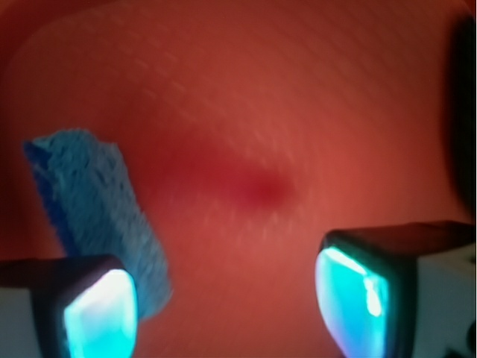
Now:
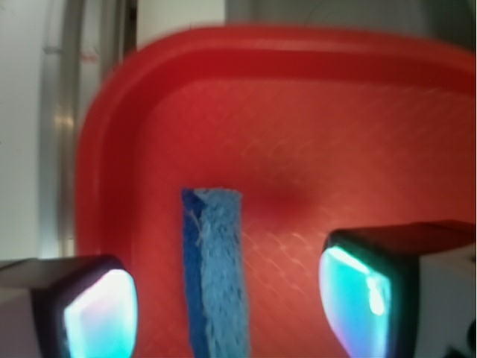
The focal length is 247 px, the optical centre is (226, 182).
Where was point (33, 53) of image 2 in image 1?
out of view
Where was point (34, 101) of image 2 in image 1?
out of view
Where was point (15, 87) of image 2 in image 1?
out of view
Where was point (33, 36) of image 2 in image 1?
out of view
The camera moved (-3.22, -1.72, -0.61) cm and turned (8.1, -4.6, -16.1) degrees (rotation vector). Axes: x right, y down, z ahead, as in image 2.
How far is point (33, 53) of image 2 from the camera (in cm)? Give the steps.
Match in image 1: out of view, so can't triangulate
Depth ≈ 12.1 cm
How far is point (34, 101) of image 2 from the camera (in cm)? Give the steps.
Match in image 1: out of view, so can't triangulate
Depth ≈ 12.1 cm
